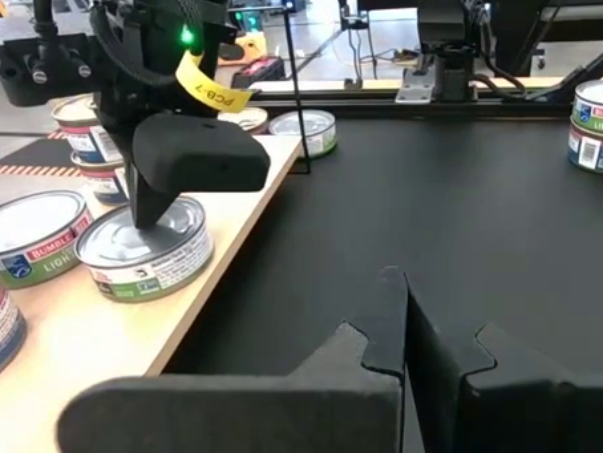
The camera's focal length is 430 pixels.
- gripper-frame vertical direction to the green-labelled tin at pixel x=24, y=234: down
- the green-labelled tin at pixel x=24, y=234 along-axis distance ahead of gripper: 0.183 m
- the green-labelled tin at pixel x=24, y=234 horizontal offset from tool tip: left by 0.249 m
